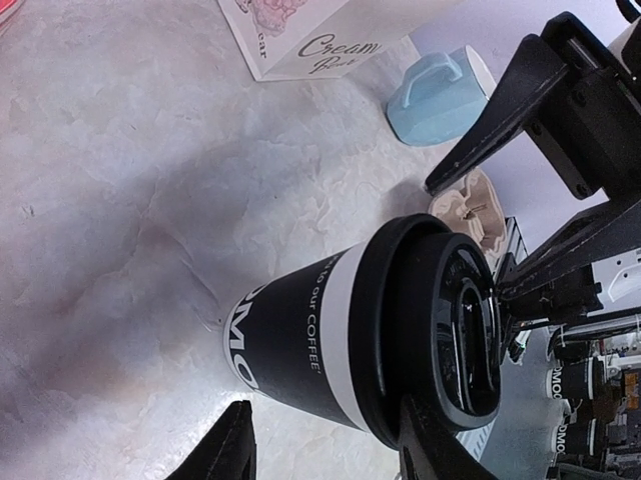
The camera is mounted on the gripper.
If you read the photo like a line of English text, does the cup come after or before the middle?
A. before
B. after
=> B.
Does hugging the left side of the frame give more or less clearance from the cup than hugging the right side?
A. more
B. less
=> A.
